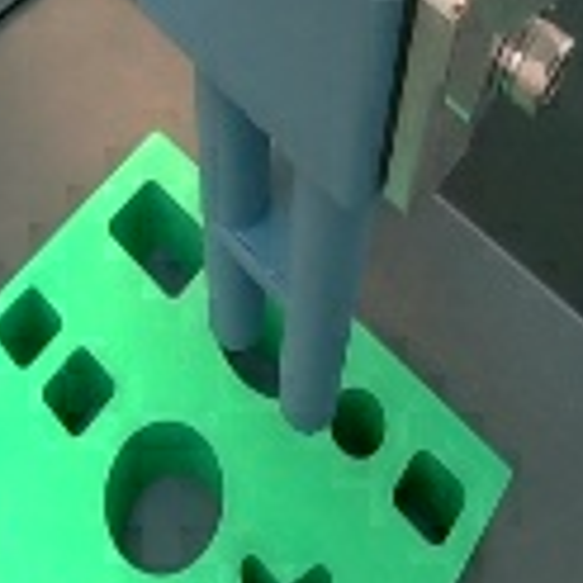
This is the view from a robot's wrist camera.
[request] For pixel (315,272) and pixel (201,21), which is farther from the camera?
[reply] pixel (315,272)
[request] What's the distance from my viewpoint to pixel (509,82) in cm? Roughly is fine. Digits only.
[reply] 12
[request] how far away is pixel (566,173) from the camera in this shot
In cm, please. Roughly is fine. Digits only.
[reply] 39
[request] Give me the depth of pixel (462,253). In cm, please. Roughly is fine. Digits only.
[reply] 45
